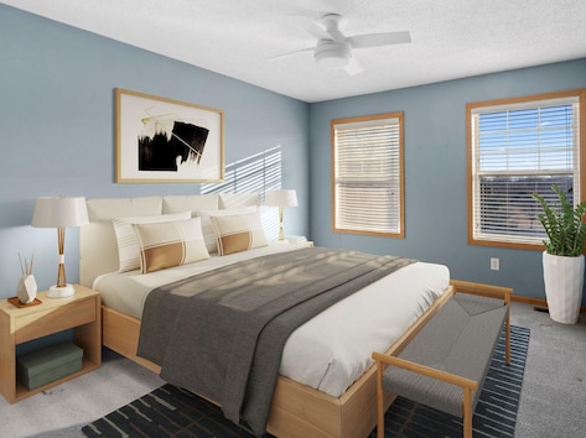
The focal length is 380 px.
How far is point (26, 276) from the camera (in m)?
2.514
